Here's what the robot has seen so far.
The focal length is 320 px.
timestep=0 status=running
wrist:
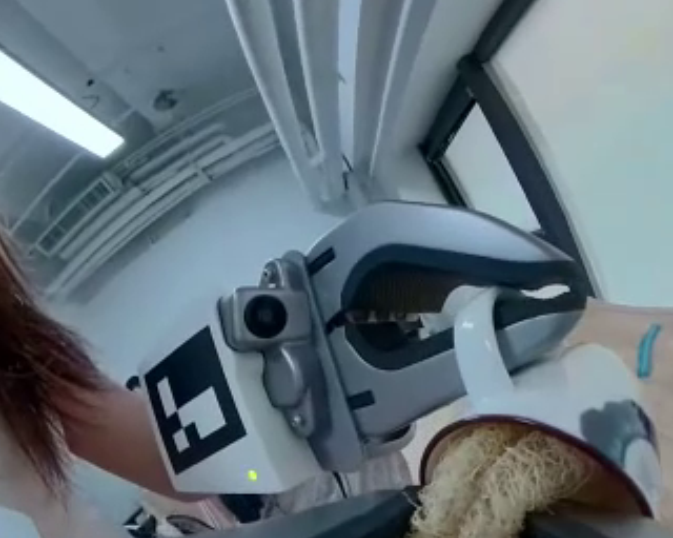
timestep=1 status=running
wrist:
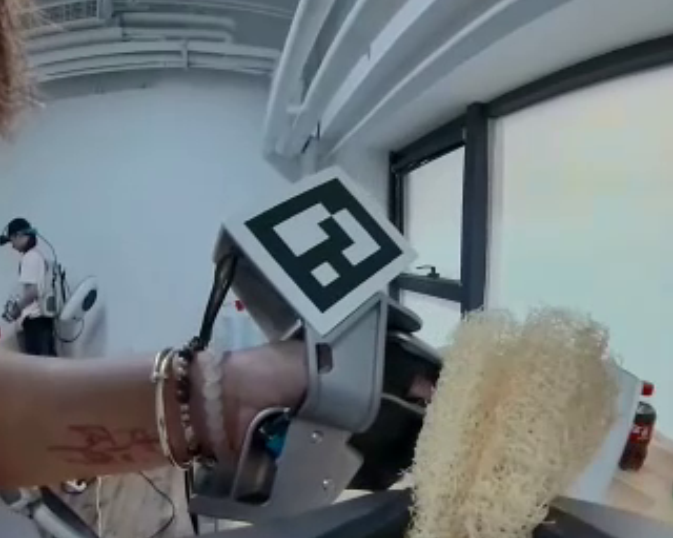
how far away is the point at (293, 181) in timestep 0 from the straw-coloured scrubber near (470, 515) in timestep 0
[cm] 322.0 centimetres.
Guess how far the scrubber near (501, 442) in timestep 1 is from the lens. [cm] 6.8 centimetres.
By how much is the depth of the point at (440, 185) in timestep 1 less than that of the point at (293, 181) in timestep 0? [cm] 142.1 centimetres.
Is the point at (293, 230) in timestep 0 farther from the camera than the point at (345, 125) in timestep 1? Yes.
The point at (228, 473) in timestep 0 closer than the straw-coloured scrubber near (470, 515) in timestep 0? No.
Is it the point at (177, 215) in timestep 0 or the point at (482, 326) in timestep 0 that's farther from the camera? The point at (177, 215) in timestep 0.
